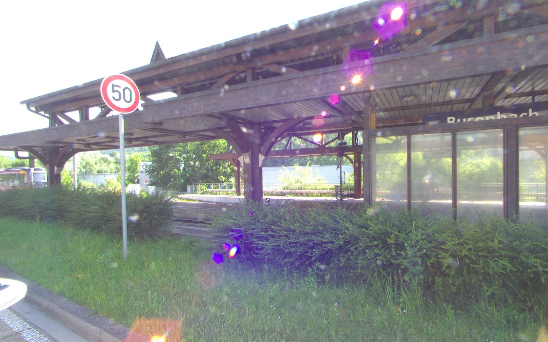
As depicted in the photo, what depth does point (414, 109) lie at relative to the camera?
18.9 feet

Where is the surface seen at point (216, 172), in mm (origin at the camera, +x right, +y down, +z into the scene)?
(-6111, -329, 29513)

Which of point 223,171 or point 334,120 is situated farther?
point 223,171

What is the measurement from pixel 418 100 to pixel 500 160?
1653 millimetres

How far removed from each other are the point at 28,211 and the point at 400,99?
10.3 meters

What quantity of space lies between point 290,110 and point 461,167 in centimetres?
306

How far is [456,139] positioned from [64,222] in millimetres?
8557

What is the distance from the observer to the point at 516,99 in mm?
5043

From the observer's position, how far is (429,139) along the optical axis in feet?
13.7

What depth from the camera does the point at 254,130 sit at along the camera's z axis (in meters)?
7.19

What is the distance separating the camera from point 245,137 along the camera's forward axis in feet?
22.6

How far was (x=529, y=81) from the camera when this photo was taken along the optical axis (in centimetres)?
414

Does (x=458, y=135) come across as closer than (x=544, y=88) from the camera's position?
Yes

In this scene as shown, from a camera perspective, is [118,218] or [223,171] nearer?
[118,218]

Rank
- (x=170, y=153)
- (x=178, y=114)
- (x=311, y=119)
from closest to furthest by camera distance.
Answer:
1. (x=178, y=114)
2. (x=311, y=119)
3. (x=170, y=153)

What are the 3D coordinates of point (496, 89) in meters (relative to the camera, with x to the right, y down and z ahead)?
(3.68, -1.38, 4.65)

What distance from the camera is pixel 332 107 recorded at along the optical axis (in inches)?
207

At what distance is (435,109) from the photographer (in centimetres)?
574

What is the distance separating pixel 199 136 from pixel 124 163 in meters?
72.7

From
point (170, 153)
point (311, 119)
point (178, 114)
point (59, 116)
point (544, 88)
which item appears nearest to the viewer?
point (544, 88)

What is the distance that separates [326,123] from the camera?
7438mm

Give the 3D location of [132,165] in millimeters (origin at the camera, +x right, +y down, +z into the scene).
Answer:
(-33391, -2490, 66128)

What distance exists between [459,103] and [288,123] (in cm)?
350
